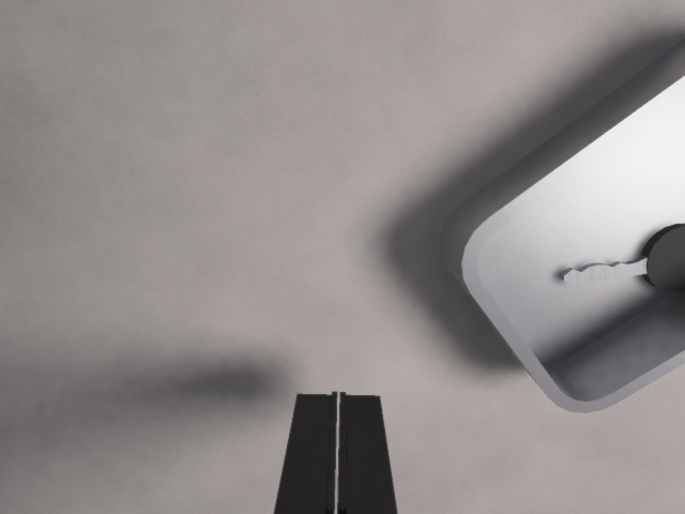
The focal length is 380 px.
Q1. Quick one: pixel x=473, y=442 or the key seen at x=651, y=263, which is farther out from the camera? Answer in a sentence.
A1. When the key seen at x=651, y=263 and pixel x=473, y=442 are compared by camera distance, the farther is pixel x=473, y=442.

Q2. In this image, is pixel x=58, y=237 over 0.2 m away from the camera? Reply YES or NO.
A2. NO

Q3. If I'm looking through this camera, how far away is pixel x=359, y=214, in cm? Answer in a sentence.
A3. The range from the camera to pixel x=359, y=214 is 12.6 cm.

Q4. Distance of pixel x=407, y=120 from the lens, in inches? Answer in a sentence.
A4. Pixel x=407, y=120 lies at roughly 4.6 in from the camera.

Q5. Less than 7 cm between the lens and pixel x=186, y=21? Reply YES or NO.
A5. NO

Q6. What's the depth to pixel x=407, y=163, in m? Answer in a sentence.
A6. Relative to the camera, pixel x=407, y=163 sits at a depth of 0.121 m.

